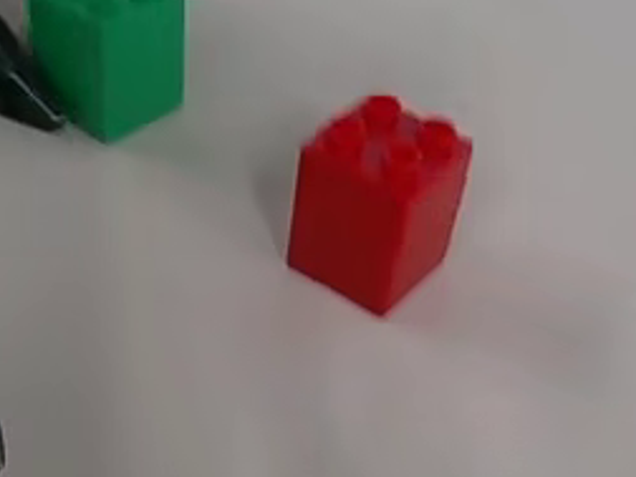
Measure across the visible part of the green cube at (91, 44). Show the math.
Actual size ~ 4.3 cm
Opposite edges: (31, 44), (182, 44)
Size in pixels = 182 - 31 = 151 px
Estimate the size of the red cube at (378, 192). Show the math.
Actual size ~ 4.6 cm
Opposite edges: (335, 289), (413, 114)
Size in pixels = sqrt((413 - 335)**2 + (289 - 114)**2) = 192 px
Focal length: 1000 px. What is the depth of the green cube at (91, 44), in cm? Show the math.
Distance = focal length * actual size / size in pixels = 1000 * 4.3 / 151 = 28.5 cm
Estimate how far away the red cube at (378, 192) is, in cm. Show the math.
Distance = focal length * actual size / size in pixels = 1000 * 4.6 / 192 = 24.0 cm
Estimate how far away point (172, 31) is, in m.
0.280
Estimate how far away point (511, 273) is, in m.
0.263
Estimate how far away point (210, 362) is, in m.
0.235
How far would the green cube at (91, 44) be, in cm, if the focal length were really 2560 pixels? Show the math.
Distance = focal length * actual size / size in pixels = 2560 * 4.3 / 151 = 72.9 cm
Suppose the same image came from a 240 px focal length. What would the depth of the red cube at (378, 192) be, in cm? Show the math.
Distance = focal length * actual size / size in pixels = 240 * 4.6 / 192 = 5.8 cm
